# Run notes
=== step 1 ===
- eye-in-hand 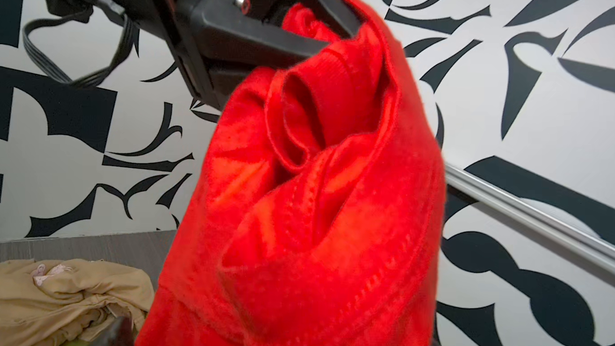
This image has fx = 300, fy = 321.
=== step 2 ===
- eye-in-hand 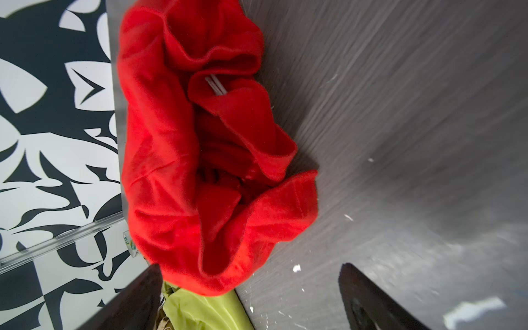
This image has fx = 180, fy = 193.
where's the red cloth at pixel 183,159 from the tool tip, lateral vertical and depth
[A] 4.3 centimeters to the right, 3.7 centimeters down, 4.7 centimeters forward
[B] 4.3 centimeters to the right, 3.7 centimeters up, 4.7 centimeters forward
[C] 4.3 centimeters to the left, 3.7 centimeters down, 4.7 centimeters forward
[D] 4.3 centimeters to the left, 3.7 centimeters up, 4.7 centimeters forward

D

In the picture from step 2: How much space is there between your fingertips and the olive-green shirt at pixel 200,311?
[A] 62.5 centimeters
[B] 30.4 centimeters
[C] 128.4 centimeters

B

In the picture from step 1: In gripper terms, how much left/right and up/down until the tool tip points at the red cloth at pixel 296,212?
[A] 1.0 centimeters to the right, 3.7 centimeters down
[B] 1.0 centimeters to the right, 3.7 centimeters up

B

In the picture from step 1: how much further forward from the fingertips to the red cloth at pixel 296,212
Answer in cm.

0.7 centimeters

